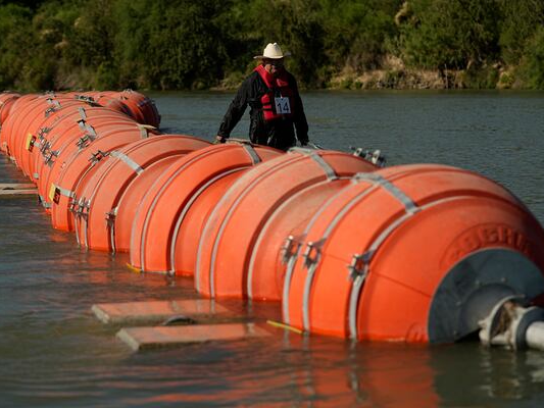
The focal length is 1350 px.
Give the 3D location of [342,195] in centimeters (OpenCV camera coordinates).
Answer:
(50, -6, 968)

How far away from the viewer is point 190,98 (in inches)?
3039

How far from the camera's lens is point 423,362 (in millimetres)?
8767

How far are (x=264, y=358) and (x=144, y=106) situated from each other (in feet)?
96.3

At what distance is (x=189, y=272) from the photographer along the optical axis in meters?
12.4

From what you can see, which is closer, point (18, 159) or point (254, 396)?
point (254, 396)

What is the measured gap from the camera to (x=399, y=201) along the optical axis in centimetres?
917

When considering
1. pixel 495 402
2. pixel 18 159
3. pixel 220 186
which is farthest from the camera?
pixel 18 159

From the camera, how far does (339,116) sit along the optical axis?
48.4m

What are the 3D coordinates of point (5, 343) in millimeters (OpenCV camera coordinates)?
(-1959, 1025, 9935)

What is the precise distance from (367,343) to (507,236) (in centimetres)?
118

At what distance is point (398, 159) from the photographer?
28.1m

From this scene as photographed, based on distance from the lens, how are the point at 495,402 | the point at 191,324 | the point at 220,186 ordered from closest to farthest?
1. the point at 495,402
2. the point at 191,324
3. the point at 220,186

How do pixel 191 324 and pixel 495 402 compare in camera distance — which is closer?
pixel 495 402

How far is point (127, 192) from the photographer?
1375 centimetres

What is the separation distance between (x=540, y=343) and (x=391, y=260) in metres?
1.11

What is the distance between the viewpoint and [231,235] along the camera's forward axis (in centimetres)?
1080

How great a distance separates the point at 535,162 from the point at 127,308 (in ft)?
57.3

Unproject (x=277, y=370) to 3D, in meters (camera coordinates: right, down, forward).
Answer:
(0.03, 1.09, 8.84)

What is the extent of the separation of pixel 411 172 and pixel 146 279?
12.1ft

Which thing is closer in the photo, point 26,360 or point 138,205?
point 26,360

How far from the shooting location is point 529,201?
19332 millimetres

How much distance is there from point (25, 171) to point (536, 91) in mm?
48825
